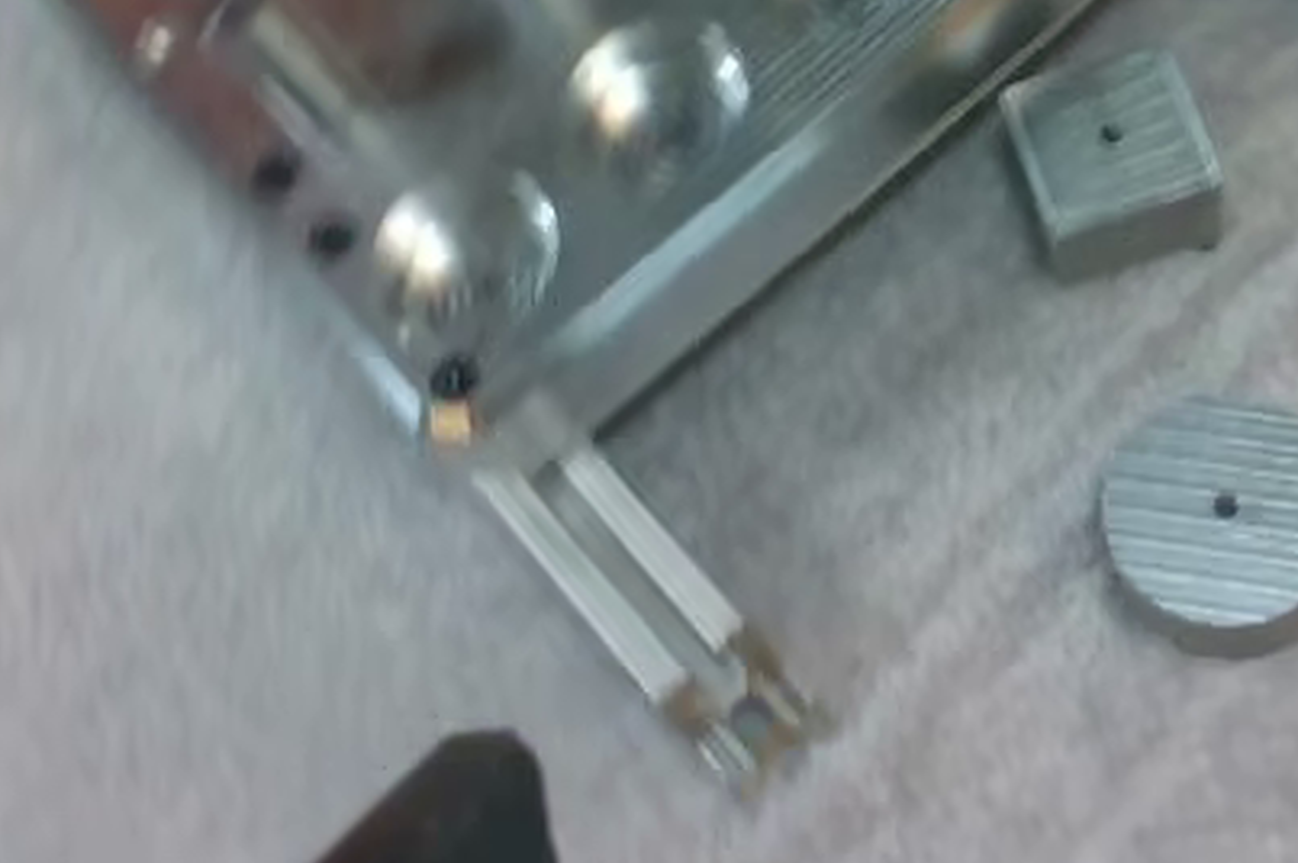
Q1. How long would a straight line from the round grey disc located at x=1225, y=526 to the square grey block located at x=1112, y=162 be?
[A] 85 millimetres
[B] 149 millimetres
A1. A

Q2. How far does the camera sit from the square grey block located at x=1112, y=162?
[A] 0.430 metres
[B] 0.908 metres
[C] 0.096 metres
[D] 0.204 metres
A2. A

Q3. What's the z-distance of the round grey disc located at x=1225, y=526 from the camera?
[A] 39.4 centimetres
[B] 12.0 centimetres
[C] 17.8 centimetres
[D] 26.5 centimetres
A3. A

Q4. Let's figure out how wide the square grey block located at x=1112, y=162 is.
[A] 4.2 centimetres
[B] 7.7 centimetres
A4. A

